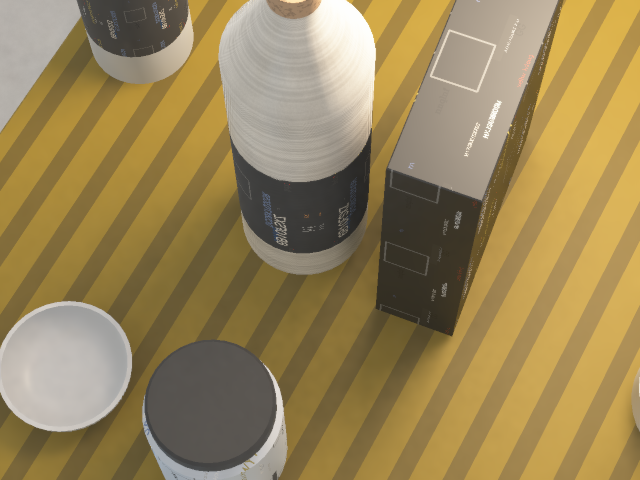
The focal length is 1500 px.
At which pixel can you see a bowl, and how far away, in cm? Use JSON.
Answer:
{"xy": [64, 366], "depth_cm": 100.9}

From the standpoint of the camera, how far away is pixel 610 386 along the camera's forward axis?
1.004 m

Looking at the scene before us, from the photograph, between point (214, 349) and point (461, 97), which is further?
point (214, 349)

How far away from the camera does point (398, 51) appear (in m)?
1.102

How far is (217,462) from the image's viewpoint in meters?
0.870

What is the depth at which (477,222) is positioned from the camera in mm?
833

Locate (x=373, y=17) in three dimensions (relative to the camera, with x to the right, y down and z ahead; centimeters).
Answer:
(4.0, -16.6, 111.3)

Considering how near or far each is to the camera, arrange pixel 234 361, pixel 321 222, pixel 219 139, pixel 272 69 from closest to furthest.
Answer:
pixel 272 69 → pixel 234 361 → pixel 321 222 → pixel 219 139

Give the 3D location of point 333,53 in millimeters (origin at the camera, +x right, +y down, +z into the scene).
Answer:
(7, -100, 802)

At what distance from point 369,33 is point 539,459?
321 millimetres

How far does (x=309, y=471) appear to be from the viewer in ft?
3.228

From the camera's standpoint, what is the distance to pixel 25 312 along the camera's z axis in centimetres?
102.8

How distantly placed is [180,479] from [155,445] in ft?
0.099

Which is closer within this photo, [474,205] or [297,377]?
[474,205]

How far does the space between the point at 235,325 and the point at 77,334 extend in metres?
0.107

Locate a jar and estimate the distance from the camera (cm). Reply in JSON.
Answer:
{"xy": [215, 415], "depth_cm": 88.1}

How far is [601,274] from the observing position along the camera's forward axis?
1.034 m

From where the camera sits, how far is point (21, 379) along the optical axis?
1.002 meters

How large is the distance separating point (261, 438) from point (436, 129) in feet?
0.687
